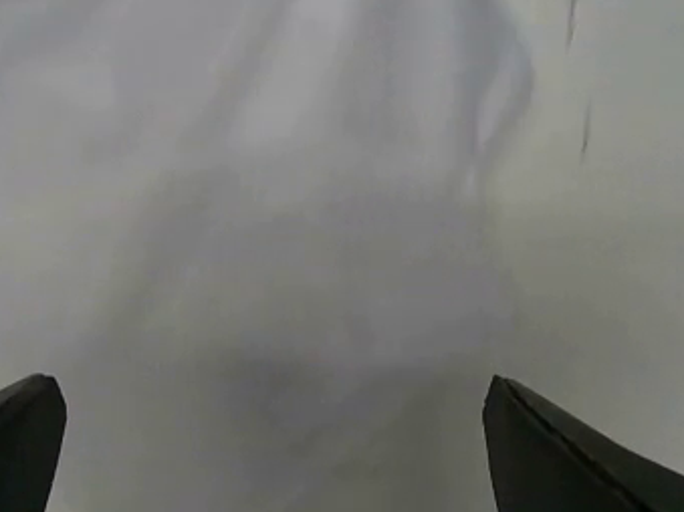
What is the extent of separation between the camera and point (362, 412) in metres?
0.248

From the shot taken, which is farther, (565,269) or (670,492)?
(565,269)

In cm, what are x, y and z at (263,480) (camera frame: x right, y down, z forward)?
(-2.5, 7.3, 25.0)

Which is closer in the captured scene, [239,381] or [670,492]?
[670,492]

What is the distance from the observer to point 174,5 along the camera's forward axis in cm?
23.1

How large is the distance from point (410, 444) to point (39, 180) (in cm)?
14.1

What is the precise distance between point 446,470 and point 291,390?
56mm

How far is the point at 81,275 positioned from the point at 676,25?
0.190 meters

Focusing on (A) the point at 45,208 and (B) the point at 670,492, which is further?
(A) the point at 45,208

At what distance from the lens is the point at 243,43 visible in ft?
0.763

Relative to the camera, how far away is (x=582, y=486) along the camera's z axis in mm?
101

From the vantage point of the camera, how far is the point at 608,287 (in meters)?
0.244

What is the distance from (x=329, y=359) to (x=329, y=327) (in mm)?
10

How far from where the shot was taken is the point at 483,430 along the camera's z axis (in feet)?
0.818

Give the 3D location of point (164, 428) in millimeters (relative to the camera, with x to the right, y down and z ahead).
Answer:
(-57, 55, 247)

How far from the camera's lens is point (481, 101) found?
23.6cm

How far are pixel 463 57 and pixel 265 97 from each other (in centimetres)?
5.8

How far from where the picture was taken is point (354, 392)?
24.7cm

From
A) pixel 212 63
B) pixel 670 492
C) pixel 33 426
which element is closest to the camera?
pixel 670 492

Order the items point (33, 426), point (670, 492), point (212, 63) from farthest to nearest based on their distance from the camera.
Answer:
point (212, 63)
point (33, 426)
point (670, 492)

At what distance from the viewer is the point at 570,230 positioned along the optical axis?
242 mm

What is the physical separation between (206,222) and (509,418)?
0.129m

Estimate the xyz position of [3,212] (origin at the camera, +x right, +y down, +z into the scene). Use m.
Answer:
(-0.103, -0.013, 0.237)
